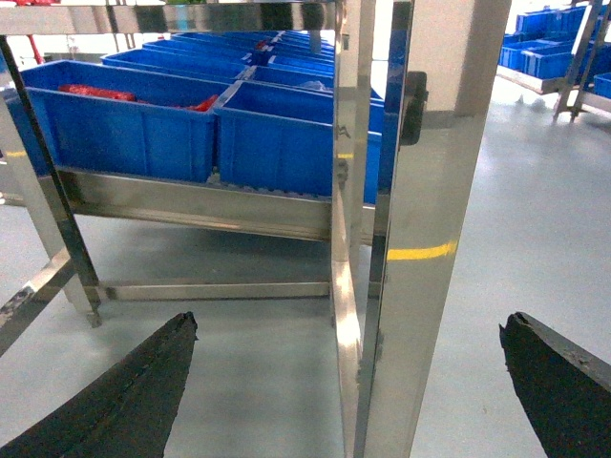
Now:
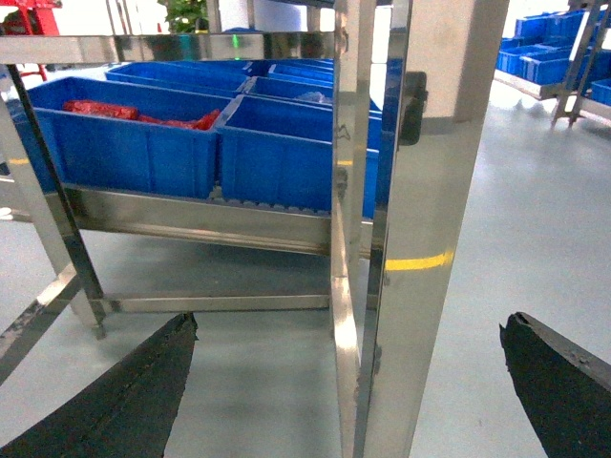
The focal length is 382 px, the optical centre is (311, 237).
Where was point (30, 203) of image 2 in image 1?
[23, 187]
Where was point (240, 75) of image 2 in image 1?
[239, 65]
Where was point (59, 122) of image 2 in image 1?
[53, 103]
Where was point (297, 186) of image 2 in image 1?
[297, 171]
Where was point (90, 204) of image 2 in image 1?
[84, 188]
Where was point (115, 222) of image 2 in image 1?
[110, 207]
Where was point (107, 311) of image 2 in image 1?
[102, 298]
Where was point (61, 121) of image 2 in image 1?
[55, 102]
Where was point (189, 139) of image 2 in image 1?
[186, 121]
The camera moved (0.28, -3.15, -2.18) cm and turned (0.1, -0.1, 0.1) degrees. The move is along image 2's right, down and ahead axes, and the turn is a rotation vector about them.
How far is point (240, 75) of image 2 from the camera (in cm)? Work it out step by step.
Match in image 1: (239, 65)
Lens distortion: small
Without the rotation = (239, 65) rotated by (-0.1, 0.1, -0.1) degrees = (239, 66)
Disparity in y = 66 − 75 = -9 px, too small to triangulate
Depth ≈ 148.6 cm
